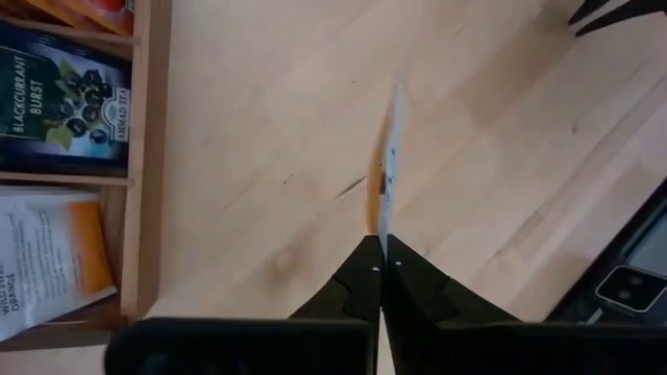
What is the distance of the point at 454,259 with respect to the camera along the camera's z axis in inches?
11.62

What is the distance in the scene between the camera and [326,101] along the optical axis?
26.0 centimetres

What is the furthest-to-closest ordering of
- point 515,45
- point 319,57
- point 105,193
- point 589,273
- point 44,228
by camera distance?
point 589,273, point 515,45, point 319,57, point 105,193, point 44,228

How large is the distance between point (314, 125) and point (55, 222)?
17.0 centimetres

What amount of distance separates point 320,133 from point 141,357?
232mm

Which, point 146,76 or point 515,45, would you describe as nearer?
point 146,76

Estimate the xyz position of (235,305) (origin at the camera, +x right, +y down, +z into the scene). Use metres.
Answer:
(-0.074, 0.084, 0.247)

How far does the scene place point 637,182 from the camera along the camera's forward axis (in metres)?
0.35

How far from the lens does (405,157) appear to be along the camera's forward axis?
27.9 centimetres

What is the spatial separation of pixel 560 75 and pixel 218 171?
32.3 cm

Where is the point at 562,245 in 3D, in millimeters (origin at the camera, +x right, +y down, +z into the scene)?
(220, 53, 326)

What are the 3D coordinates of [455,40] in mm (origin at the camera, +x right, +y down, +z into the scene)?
(103, -130, 288)

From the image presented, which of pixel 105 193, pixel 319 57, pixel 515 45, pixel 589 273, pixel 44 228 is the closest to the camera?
pixel 44 228

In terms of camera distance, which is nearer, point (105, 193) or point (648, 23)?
point (105, 193)

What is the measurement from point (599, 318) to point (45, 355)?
447 mm

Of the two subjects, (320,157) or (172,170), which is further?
(320,157)

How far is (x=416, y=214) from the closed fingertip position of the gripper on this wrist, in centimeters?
18.3

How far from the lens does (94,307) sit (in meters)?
0.19

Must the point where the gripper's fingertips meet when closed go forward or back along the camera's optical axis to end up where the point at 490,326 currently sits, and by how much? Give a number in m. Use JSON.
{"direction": "back", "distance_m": 0.070}

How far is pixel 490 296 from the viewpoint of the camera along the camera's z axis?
30.6cm

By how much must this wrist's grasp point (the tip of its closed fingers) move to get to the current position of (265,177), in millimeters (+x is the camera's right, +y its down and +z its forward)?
(-63, -29, 140)

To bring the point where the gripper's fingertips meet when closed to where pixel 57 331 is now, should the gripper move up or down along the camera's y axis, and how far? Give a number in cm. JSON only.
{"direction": "down", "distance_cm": 5.1}

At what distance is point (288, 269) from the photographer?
257 millimetres

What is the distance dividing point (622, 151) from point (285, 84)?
0.35 m

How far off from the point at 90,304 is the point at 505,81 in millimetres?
356

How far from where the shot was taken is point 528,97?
1.017 feet

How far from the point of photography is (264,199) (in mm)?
250
